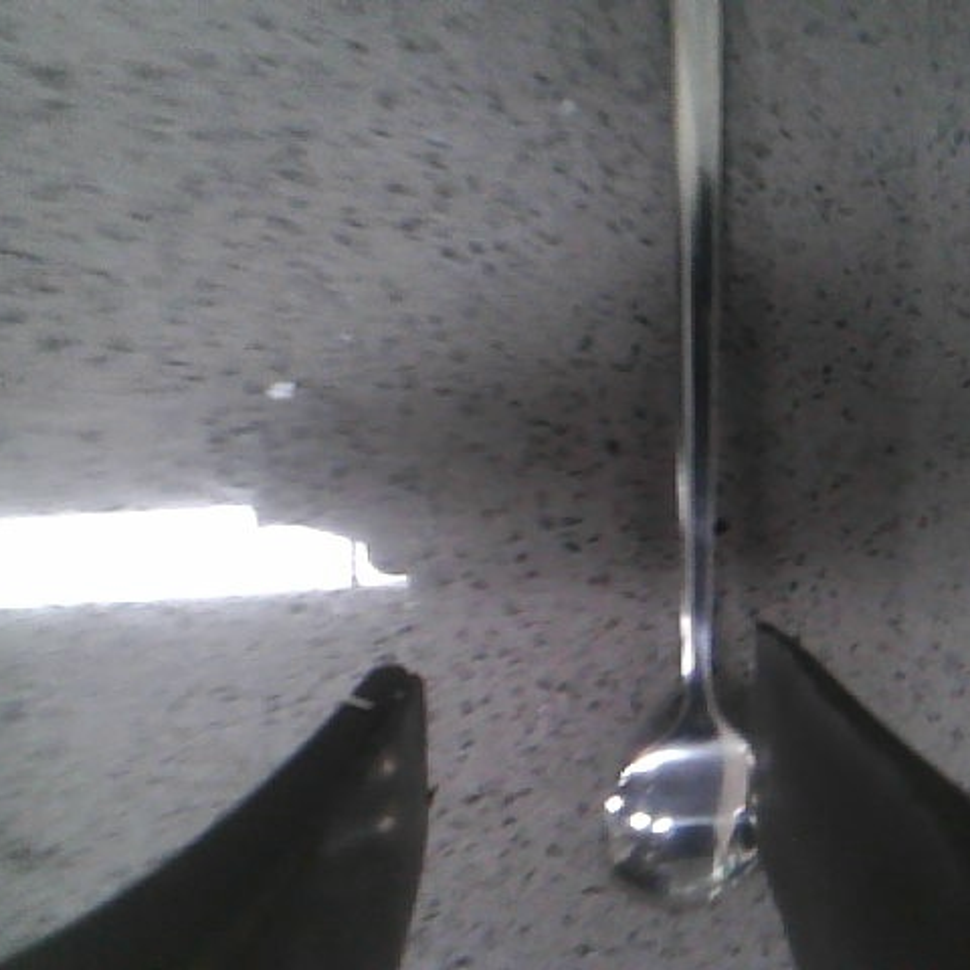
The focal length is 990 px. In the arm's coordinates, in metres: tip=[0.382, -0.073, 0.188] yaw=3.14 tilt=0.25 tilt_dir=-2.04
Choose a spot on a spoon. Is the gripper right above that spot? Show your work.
Spoon: pixel (677, 809)
Going straight down, the gripper lands at: (551, 571)
Error right in the picture ≈ 0.025 m
Error up in the picture ≈ -0.051 m
Picture right, in the arm's axes = (cos(yaw), sin(yaw)) = (cos(3.14), sin(3.14)) = (-1.000, 0.002)
Picture up, in the arm's axes = (-sin(yaw), cos(yaw)) = (-0.002, -1.000)
Move = error right × picture right + error up × picture up = 0.025 × (-1.000, 0.002) + (-0.051) × (-0.002, -1.000) = (-0.025, 0.051) m
Target = tip + move = (0.382, -0.073) + (-0.025, 0.051) = (0.357, -0.022) m
Distance to move = √((-0.025)² + 0.051²) = 0.057 m
Lined up (within 0.02 m)? 0.057 ≥ 0.02, so no
